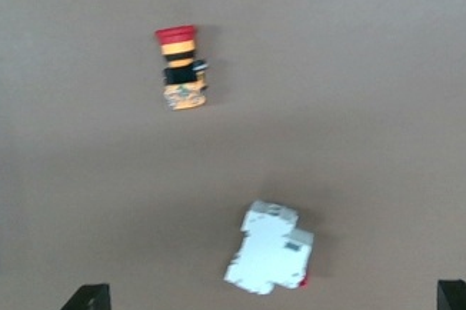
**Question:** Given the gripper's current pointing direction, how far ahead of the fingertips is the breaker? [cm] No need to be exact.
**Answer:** It's 34 cm.

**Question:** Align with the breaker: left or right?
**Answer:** Left, that's it.

